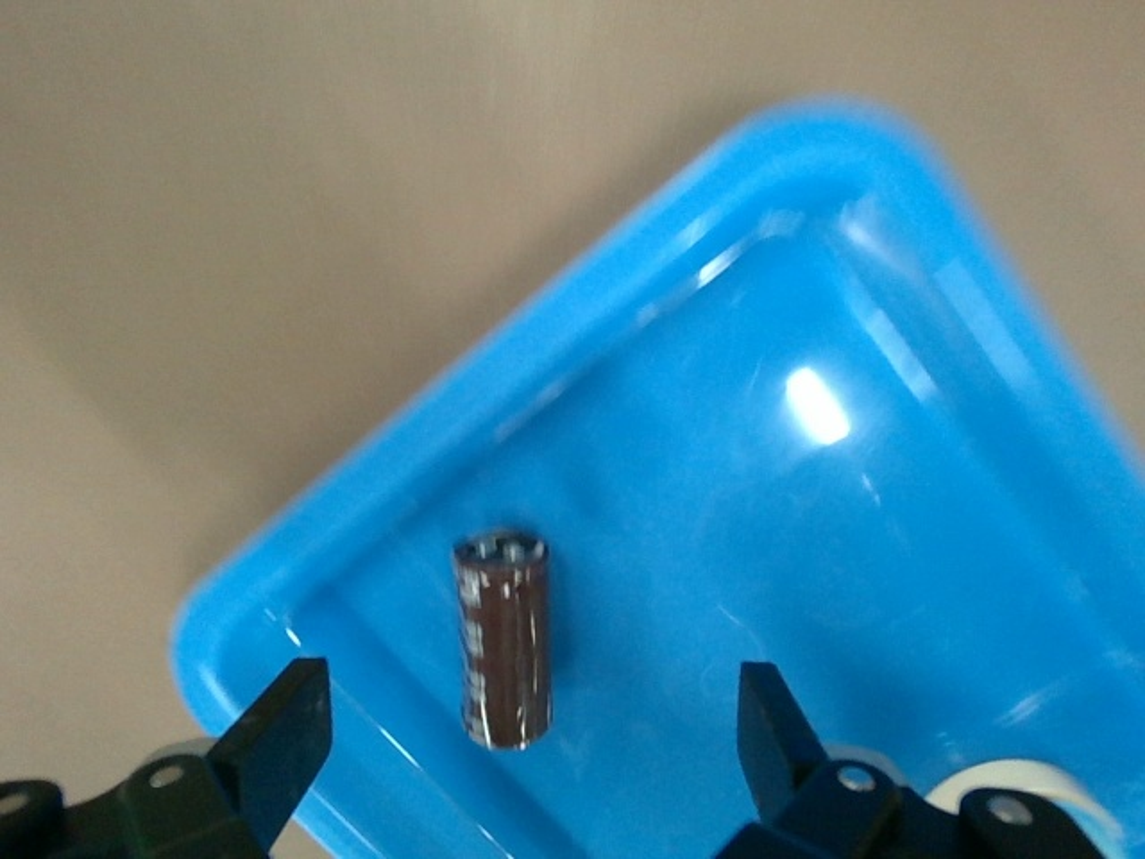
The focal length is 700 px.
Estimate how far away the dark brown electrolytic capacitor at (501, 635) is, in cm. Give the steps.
Real size ≈ 6.7 cm
Opposite edges: (500, 532), (503, 747)
Size in the image = √((503 − 500)² + (747 − 532)²) = 215 px
Distance = focal length × real size / size in the image = 700 × 6.7 / 215 = 21.8 cm
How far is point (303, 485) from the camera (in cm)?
22.7
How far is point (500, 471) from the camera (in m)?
0.22
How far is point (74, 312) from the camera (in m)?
0.22
